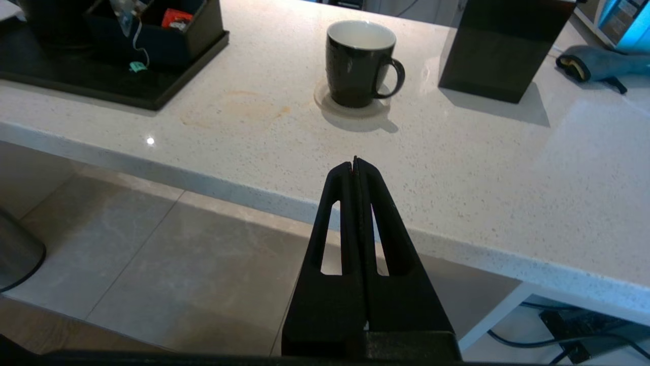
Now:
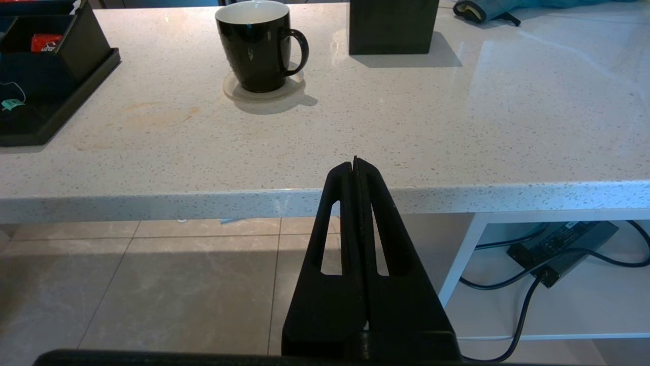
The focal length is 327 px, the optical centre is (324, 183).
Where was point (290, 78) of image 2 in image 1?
[378, 100]
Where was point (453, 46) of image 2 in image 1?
[544, 101]
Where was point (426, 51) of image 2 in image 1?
[516, 101]
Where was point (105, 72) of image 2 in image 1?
[215, 53]
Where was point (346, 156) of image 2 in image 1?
[413, 193]
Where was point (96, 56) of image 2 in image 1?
[212, 37]
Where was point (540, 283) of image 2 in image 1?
[567, 357]
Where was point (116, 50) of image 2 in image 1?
[227, 33]
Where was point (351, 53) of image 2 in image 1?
[440, 85]
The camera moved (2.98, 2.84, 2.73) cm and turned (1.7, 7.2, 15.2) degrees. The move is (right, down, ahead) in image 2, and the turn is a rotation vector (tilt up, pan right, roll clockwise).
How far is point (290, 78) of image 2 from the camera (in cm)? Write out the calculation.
Same point in image 1: (378, 100)
Lens distortion: small
Corrected for the turn = (378, 100) rotated by (-1.7, -7.2, -15.2) degrees = (315, 105)
Parallax in y = 105 − 78 = 27 px
Pixels from centre = 105 − 183 = -78 px
Depth = (focal length × move down − pixels from centre × move ahead) / parallax = (327 × 2.84 − (-78) × 2.73) / 27 = (928.68 − (-212.94)) / 27 = 1141.62 / 27 = 42.3 cm
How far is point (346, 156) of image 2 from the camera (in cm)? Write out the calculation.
Same point in image 1: (413, 193)
Lens distortion: small
Corrected for the turn = (413, 193) rotated by (-1.7, -7.2, -15.2) degrees = (371, 184)
Parallax in y = 184 − 156 = 28 px
Pixels from centre = 184 − 183 = 1 px
Depth = (focal length × move down − pixels from centre × move ahead) / parallax = (327 × 2.84 − 1 × 2.73) / 28 = (928.68 − 2.73) / 28 = 925.95 / 28 = 33.1 cm
